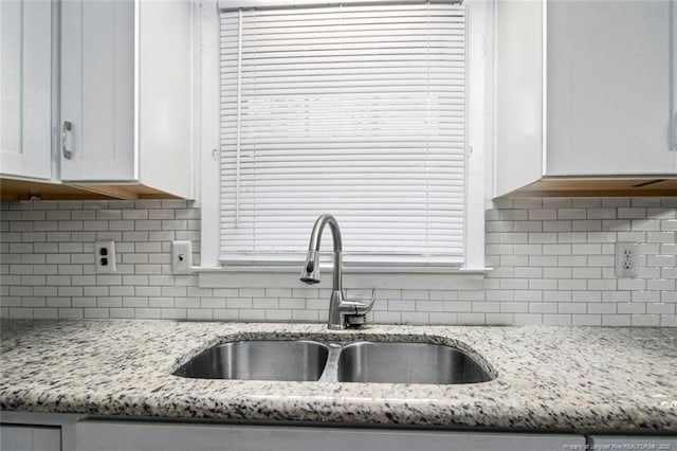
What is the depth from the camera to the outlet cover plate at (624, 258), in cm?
130.6
